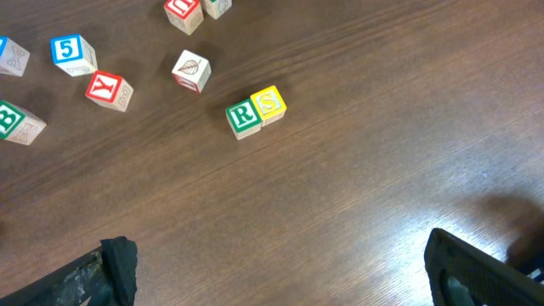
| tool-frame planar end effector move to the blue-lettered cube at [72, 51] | 212 millimeters left / 42 millimeters up |
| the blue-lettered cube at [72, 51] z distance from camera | 290 millimeters |
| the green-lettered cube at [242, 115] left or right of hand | Left |
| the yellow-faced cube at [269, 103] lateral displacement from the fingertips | 3 millimeters left |
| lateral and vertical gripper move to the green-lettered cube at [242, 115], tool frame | 31 millimeters left / 21 millimeters down |
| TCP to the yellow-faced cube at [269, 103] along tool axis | 221 millimeters |
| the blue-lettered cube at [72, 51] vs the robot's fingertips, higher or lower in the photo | Higher |
